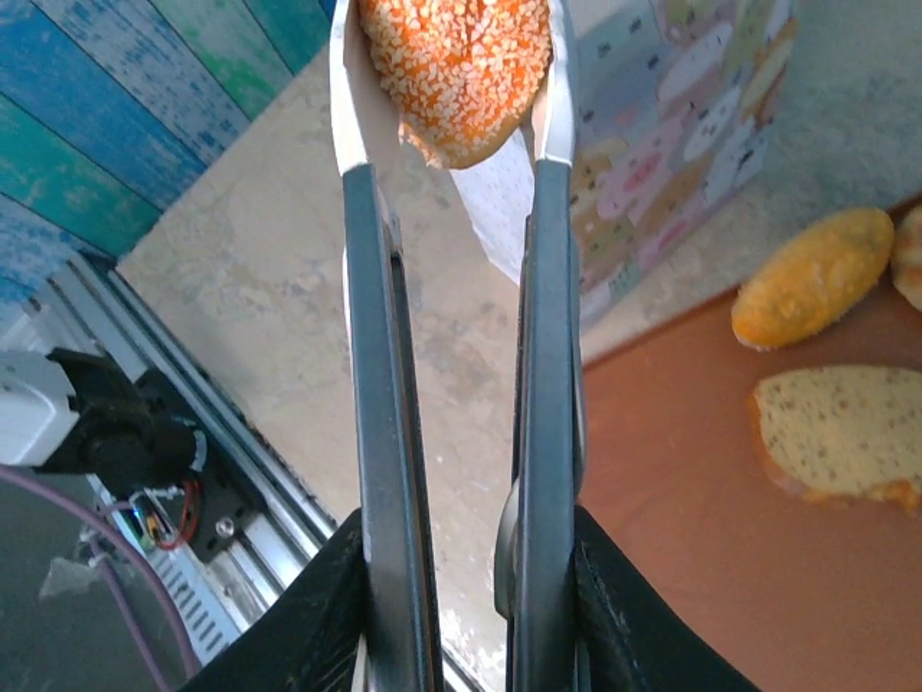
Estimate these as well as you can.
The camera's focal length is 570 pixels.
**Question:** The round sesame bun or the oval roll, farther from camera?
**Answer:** the oval roll

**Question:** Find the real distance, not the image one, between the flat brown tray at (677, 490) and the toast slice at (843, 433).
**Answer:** 10.8 cm

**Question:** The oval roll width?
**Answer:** 5.8 cm

